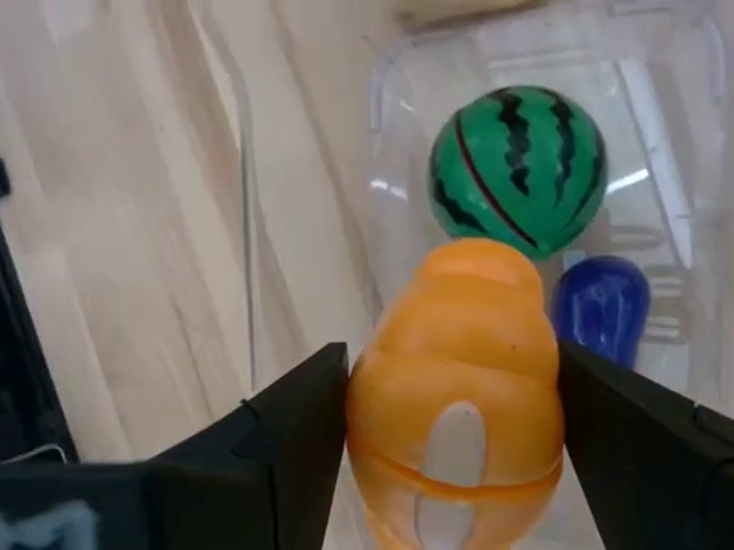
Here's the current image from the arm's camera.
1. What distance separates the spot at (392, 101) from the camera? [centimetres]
22.4 cm
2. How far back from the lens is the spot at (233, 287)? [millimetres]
265 mm
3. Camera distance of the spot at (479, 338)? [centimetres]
8.5 cm
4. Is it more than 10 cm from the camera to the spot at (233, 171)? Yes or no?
yes
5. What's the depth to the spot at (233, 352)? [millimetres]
269 mm
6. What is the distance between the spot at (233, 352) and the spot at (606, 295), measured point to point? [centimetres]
18.8 cm
